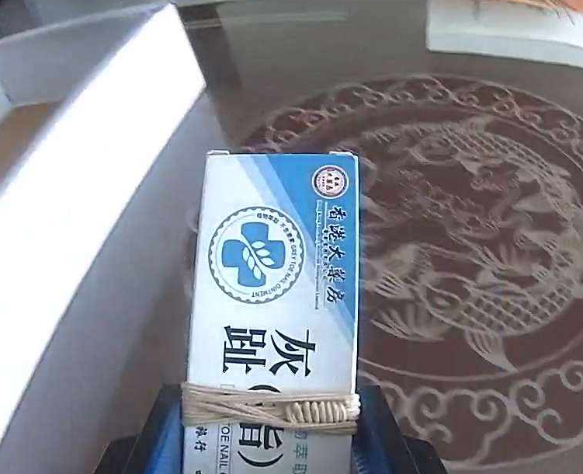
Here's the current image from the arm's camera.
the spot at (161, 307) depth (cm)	31.9
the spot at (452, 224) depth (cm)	31.7
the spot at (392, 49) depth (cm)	46.4
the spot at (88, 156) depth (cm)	34.1
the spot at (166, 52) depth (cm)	40.5
